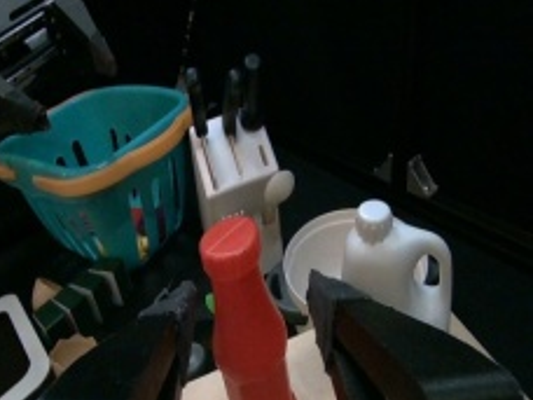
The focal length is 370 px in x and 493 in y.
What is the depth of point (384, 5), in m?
0.378
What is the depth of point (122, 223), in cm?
40.8
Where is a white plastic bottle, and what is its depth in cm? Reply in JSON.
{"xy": [384, 256], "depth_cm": 12.3}
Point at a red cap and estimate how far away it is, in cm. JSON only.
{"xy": [230, 246], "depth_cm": 11.5}
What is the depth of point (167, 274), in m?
0.439
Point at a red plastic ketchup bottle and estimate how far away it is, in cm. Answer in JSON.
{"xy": [248, 330], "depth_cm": 12.2}
